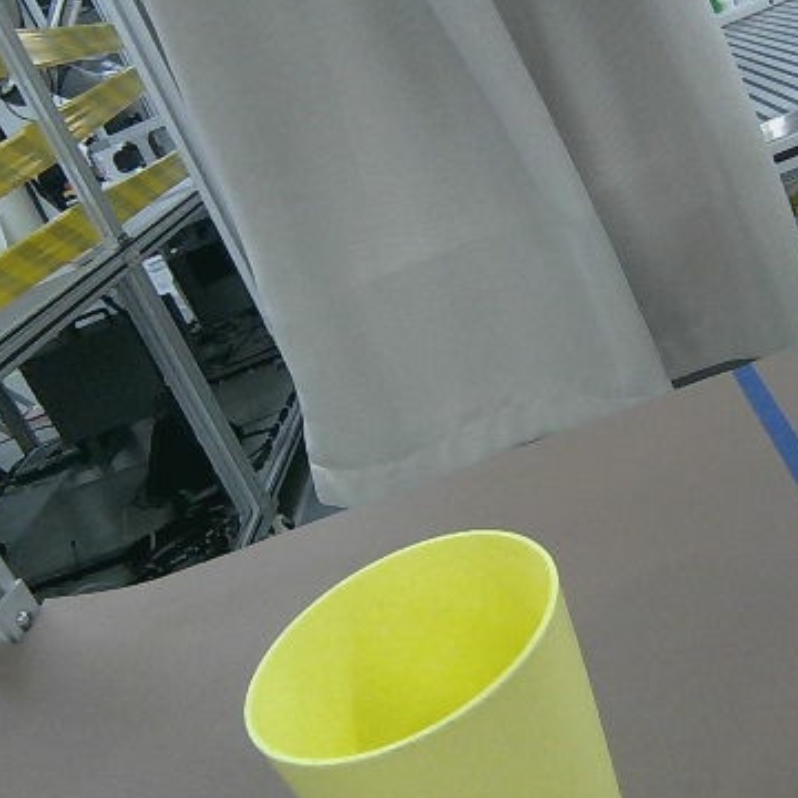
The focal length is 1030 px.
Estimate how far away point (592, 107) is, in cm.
101.5
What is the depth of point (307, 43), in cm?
98.7
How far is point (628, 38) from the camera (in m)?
0.972
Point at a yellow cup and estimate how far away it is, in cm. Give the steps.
Pixel: (446, 730)
Edges: (269, 759), (586, 675)
Span in the image = sqrt((586 - 269)^2 + (759 - 675)^2) = 328 px
True span: about 7.2 cm
Distance from the camera = focal length * true span / span in the image = 1030 * 7.2 / 328 = 22.6 cm
